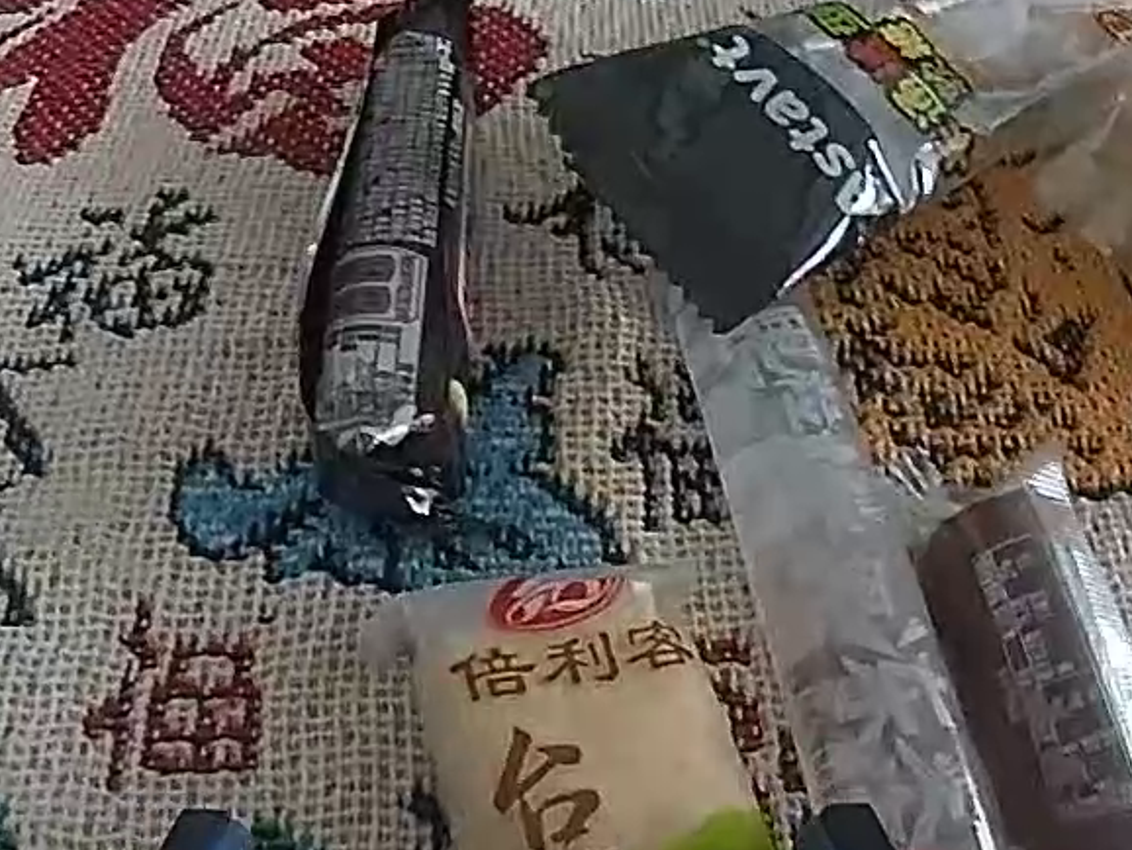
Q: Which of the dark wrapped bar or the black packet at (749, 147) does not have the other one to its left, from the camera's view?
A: the dark wrapped bar
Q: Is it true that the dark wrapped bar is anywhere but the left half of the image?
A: no
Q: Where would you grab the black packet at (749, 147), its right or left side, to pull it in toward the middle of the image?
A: left
